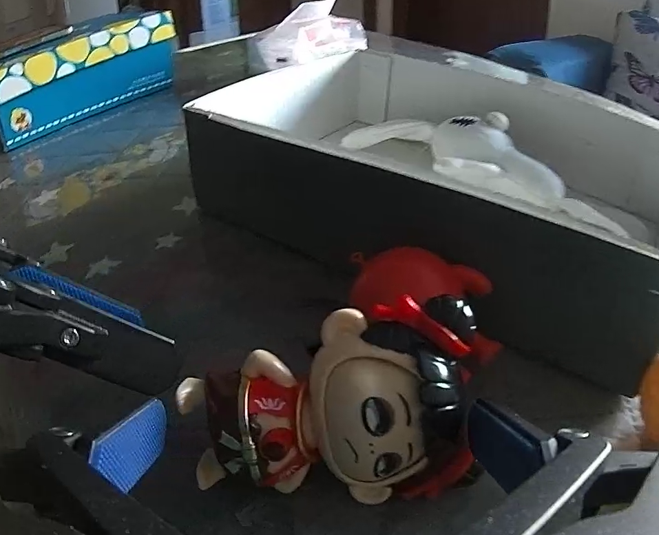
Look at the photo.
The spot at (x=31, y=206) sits 0.33 meters from the camera.
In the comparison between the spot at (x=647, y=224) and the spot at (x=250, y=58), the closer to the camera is the spot at (x=647, y=224).
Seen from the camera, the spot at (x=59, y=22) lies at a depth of 3.50 meters.
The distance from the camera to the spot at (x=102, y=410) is 0.19 meters.
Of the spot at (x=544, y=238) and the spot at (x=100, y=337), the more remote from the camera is the spot at (x=544, y=238).
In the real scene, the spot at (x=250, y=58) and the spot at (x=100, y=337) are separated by 0.50 meters, point to point.
